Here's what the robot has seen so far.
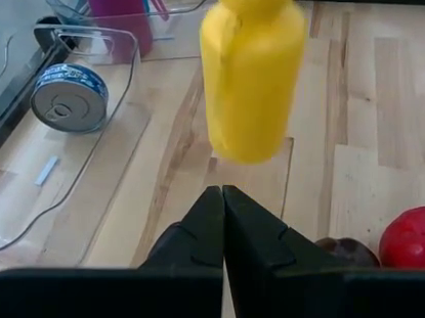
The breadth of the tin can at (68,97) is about 0.086 metres.
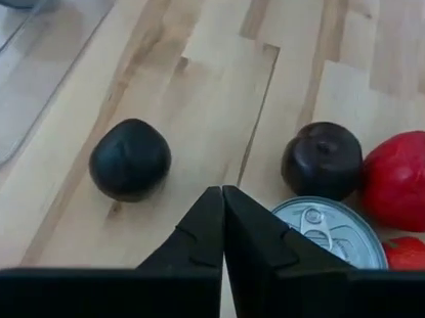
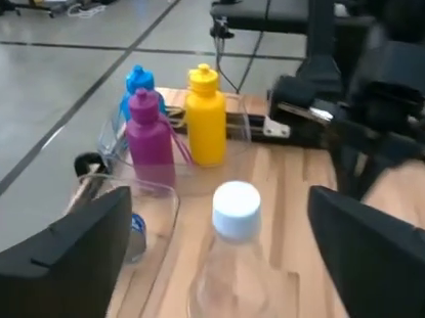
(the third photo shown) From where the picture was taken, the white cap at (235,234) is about 0.205 metres away.
